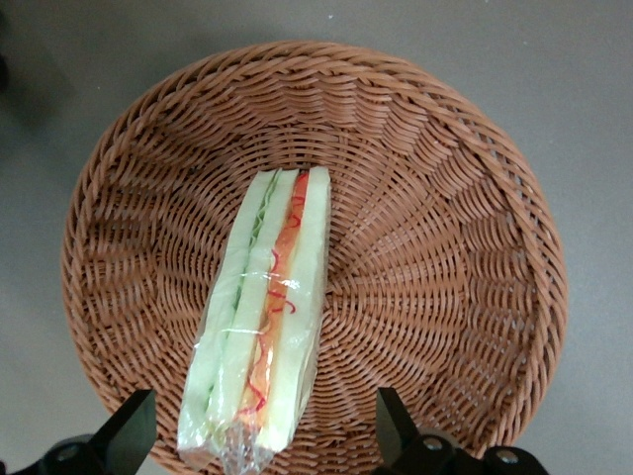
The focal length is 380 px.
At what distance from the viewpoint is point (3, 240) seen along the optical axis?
11.58 inches

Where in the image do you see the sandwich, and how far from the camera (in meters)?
(262, 317), 0.183 meters

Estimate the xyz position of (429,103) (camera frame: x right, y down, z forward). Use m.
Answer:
(0.056, -0.070, 0.192)

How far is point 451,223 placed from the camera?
241mm

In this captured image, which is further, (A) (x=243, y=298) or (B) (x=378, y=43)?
(B) (x=378, y=43)

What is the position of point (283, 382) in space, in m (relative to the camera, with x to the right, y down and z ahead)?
(-0.017, 0.064, 0.176)

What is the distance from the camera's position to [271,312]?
0.604 ft

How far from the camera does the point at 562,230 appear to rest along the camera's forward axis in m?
0.240

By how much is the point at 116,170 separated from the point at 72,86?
0.096 m

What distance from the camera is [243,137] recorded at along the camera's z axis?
242 mm

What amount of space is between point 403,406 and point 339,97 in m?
0.162

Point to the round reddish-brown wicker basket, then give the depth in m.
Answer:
(455,247), 0.242 m

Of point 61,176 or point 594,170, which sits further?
point 61,176

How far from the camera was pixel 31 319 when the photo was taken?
0.305 meters

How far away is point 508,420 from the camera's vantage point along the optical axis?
0.221m

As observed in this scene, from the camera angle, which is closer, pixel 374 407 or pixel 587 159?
pixel 587 159

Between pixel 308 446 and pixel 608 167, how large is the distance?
268 mm

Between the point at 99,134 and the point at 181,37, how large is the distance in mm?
89

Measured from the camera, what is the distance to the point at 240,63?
199 mm
